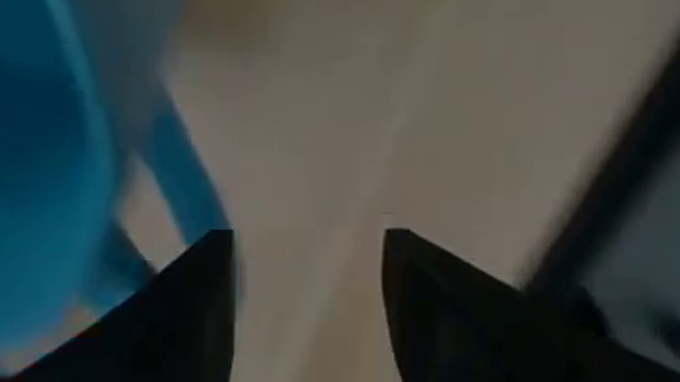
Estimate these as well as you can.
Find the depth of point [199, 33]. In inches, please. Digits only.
6.4
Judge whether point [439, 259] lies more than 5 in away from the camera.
Nope.
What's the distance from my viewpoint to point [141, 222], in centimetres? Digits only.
19.9
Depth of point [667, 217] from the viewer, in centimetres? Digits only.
20.8
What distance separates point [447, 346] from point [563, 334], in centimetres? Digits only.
1.5
